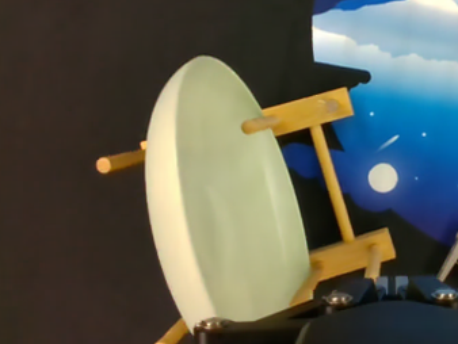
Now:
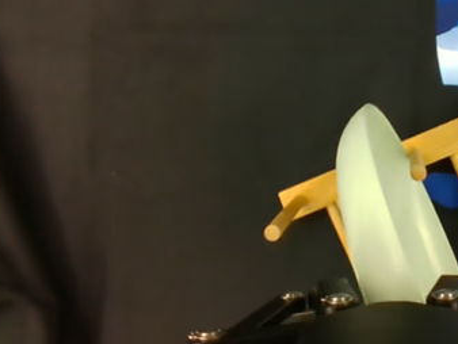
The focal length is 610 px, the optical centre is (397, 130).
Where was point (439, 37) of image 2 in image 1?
[315, 17]
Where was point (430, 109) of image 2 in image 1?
[298, 82]
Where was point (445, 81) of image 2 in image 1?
[316, 59]
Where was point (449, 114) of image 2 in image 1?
[314, 89]
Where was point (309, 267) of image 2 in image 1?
hidden
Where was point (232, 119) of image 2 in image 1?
[111, 68]
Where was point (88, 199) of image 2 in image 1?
out of view
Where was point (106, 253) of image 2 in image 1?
out of view
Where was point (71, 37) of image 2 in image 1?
out of view
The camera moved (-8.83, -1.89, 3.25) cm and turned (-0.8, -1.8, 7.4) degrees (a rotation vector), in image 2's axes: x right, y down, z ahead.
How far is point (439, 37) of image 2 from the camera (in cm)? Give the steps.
Same point in image 1: (315, 17)
Lens distortion: small
Corrected for the turn = (315, 17) rotated by (0.8, 1.8, -7.4) degrees = (320, 19)
Disparity in x = 320 - 439 = -119 px
Pixels from centre = 320 - 397 = -77 px
Depth = (focal length * move right - pixels from centre * move ahead) / disparity = (610 * (-8.83) - (-77) * 3.25) / (-119) = (-5386.3 - (-250.25)) / (-119) = -5136.05 / (-119) = 43.2 cm
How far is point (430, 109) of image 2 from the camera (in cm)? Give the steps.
Same point in image 1: (298, 82)
Lens distortion: small
Corrected for the turn = (298, 82) rotated by (0.8, 1.8, -7.4) degrees = (312, 86)
Disparity in x = 312 - 430 = -118 px
Pixels from centre = 312 - 397 = -85 px
Depth = (focal length * move right - pixels from centre * move ahead) / disparity = (610 * (-8.83) - (-85) * 3.25) / (-118) = (-5386.3 - (-276.25)) / (-118) = -5110.05 / (-118) = 43.3 cm
